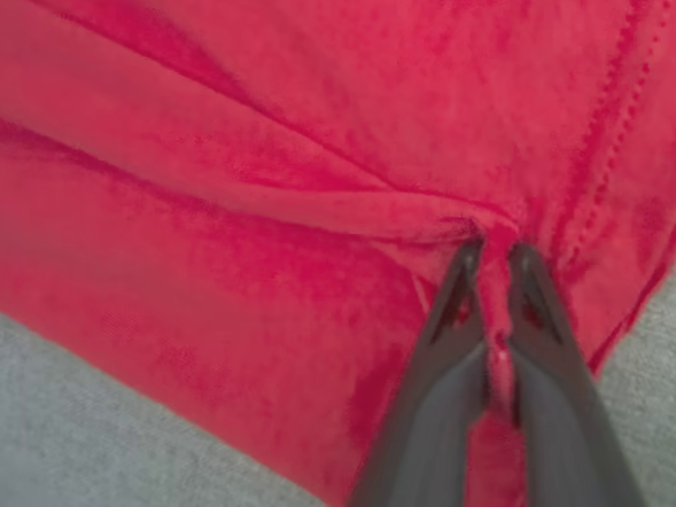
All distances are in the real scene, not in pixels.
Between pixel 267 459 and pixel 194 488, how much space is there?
0.03 metres

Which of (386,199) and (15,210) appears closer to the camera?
(386,199)

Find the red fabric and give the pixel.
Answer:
[224, 56]

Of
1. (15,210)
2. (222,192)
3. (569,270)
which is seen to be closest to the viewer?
(569,270)

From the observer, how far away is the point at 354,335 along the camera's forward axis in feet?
0.37

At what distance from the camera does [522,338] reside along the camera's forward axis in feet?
0.25

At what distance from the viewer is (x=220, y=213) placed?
0.12 m

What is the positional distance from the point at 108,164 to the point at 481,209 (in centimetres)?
8.1

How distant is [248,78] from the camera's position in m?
0.12

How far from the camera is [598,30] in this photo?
86mm

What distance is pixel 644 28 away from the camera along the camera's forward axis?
0.08 m

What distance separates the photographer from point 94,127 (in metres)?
0.13

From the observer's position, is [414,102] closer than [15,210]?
Yes

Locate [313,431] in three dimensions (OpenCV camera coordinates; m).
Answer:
(-0.004, 0.035, 0.118)

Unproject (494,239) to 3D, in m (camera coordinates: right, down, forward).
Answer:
(0.027, -0.002, 0.095)

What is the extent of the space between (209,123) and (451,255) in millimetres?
56

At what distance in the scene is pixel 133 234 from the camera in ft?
0.43
